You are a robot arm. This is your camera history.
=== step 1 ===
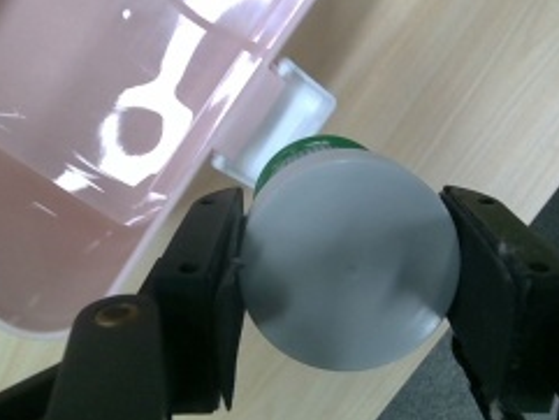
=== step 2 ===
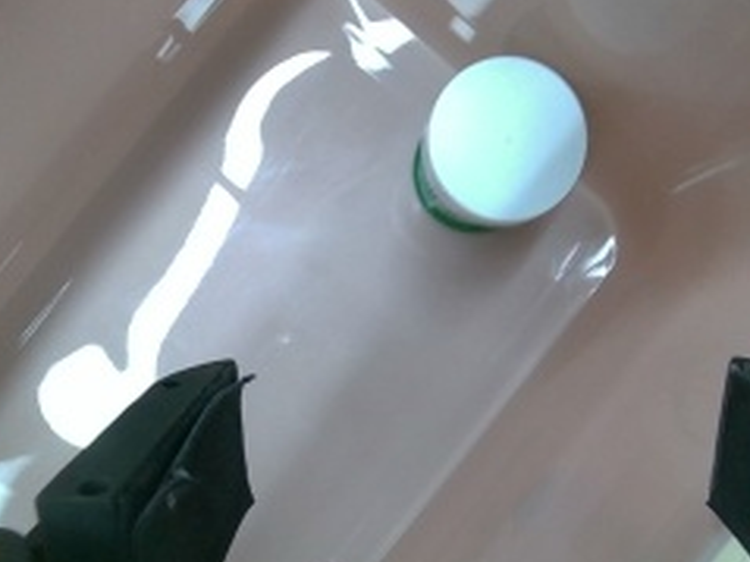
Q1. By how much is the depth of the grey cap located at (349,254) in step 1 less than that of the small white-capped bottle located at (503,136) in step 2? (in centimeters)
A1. 7.9cm

